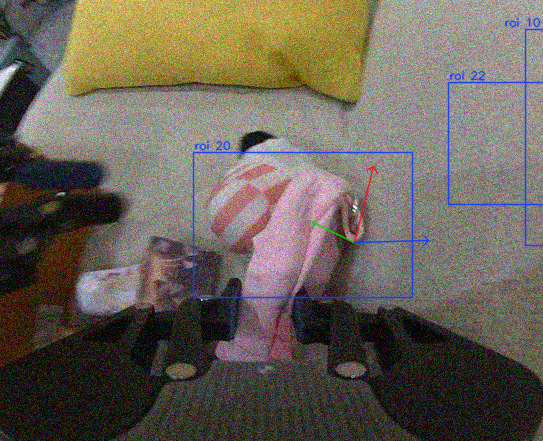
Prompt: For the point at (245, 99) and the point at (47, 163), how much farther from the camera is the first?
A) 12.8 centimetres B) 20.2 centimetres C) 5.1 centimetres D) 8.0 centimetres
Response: A

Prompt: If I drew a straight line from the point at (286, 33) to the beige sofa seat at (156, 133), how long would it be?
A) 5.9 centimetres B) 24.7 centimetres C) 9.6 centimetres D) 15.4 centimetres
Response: D

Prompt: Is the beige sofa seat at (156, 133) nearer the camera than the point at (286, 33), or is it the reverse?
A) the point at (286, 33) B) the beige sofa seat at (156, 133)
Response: A

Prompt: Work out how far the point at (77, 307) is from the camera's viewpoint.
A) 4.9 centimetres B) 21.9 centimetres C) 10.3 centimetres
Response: B

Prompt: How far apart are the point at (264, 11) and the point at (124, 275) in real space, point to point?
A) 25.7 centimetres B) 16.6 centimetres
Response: A

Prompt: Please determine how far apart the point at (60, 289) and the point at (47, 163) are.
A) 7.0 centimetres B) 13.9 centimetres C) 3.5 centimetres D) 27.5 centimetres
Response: B

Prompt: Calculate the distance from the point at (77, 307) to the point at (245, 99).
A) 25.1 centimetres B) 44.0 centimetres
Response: A

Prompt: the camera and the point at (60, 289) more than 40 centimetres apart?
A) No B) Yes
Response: A

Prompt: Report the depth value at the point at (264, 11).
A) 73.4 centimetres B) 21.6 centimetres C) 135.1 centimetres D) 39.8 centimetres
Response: B

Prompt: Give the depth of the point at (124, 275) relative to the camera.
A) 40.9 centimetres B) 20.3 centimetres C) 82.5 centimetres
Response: B

